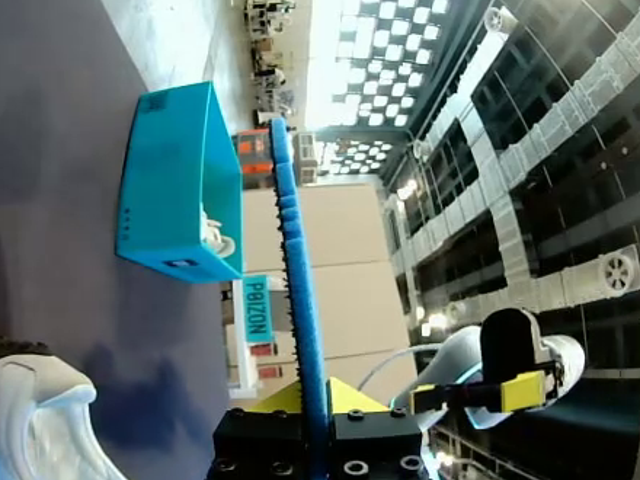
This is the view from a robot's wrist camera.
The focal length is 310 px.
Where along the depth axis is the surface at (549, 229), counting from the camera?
15.6 ft
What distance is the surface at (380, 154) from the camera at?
28.7 ft
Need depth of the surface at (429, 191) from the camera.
27.1 ft
